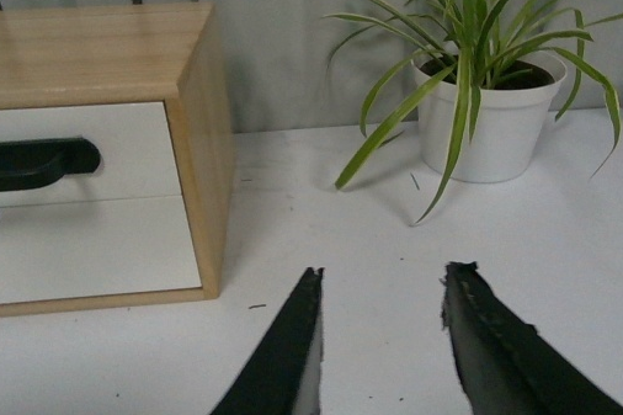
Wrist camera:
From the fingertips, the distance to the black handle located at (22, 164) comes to 31 cm.
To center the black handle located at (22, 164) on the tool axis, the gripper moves 21 cm left and 10 cm down.
